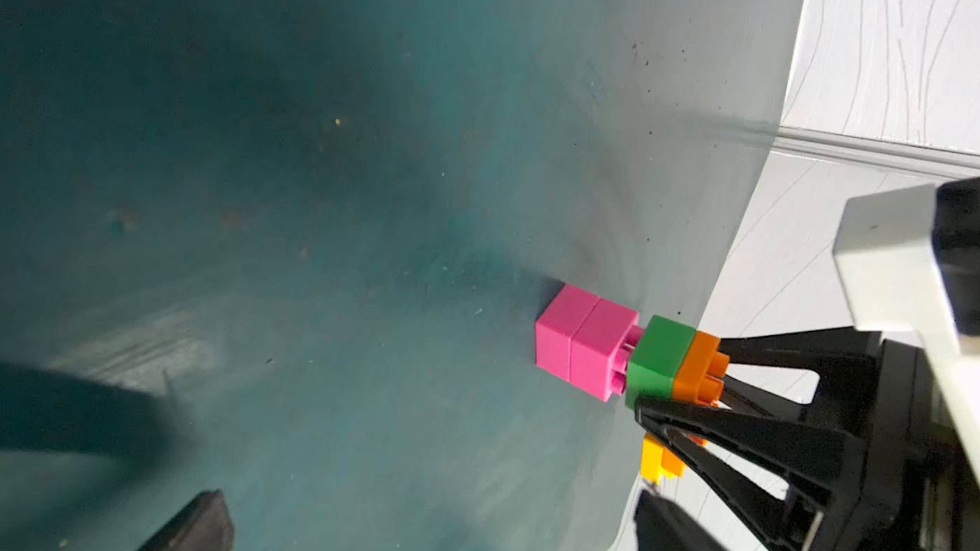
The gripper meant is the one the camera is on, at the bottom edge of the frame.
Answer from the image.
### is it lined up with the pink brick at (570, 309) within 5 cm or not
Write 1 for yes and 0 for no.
0

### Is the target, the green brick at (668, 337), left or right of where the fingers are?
Right

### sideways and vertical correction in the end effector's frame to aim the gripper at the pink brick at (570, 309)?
Right by 6.3 cm and down by 3.3 cm

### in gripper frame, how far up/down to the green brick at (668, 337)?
Down by 3.6 cm

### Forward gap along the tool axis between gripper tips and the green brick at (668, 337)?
10.7 cm

